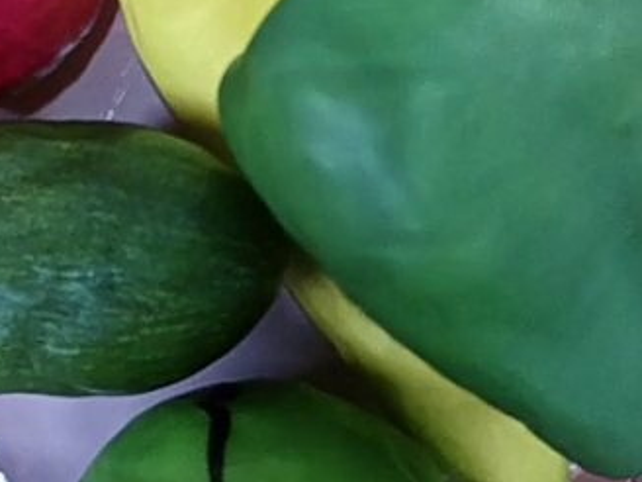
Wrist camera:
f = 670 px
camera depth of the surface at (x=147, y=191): 10 centimeters.
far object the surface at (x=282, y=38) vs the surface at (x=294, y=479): The surface at (x=294, y=479).
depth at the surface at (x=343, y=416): 11 centimeters.
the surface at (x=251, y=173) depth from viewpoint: 7 centimeters.
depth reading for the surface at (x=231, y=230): 10 centimeters.
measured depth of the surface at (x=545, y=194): 6 centimeters.
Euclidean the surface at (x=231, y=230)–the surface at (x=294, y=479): 4 centimeters.
